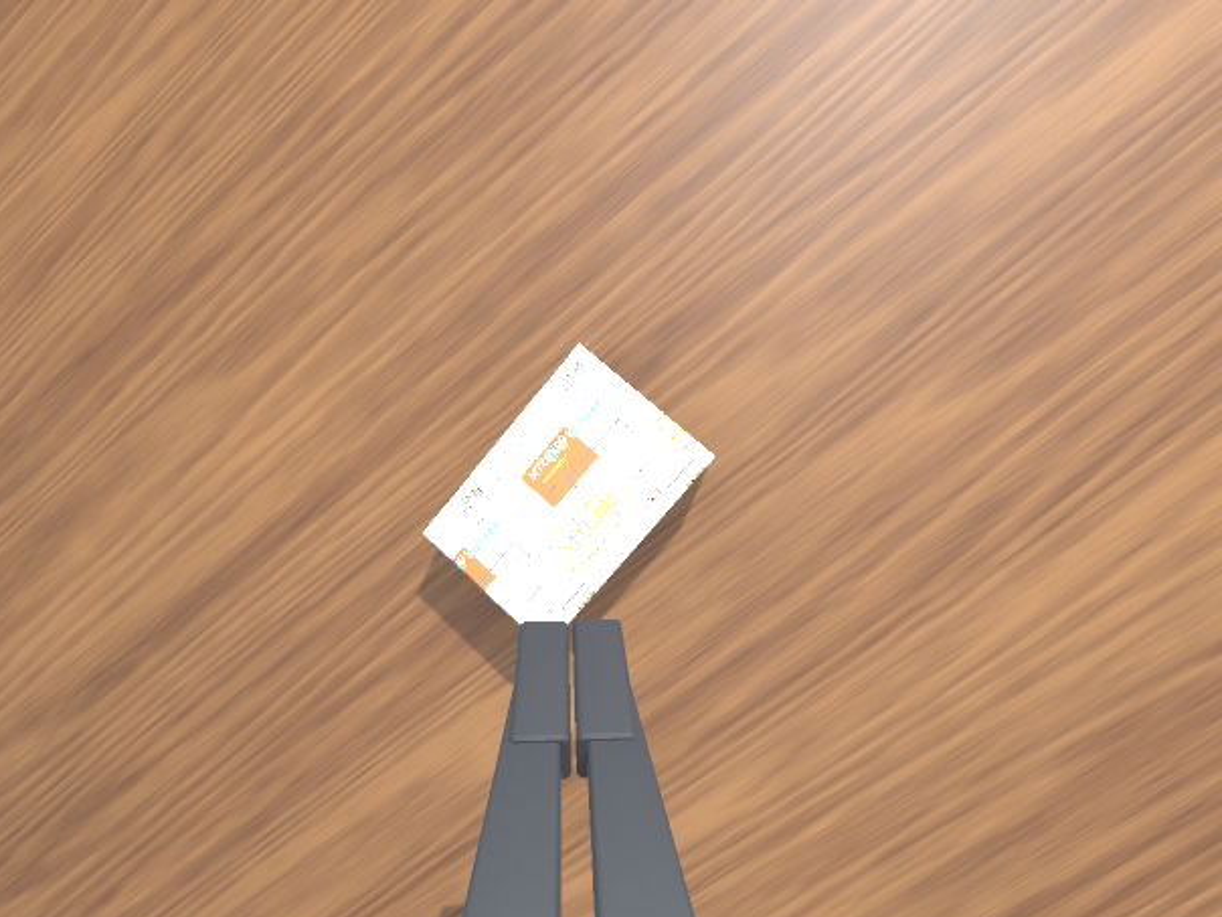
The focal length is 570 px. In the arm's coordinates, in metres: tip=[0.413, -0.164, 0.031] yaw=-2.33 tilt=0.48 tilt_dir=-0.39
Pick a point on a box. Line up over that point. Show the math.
Box: at (567, 492)
Going straight down, the gripper lands at: (622, 564)
Gap right in the image ≈ -0.015 m
Gap up in the image ≈ 0.026 m
Image right, in the arm's axes = (cos(yaw), sin(yaw)) = (cos(-2.33), sin(-2.33)) = (-0.688, -0.725)
Image up, in the arm's axes = (-sin(yaw), cos(yaw)) = (0.725, -0.688)
Move = gap right · image right + gap up · image up = -0.015 · (-0.688, -0.725) + 0.026 · (0.725, -0.688) = (0.029, -0.007) m
Target = tip + move = (0.413, -0.164) + (0.029, -0.007) = (0.442, -0.171) m
Distance to move = √(0.029² + (-0.007)²) = 0.030 m
Lined up already (within 0.02 m)? 0.030 ≥ 0.02, so no
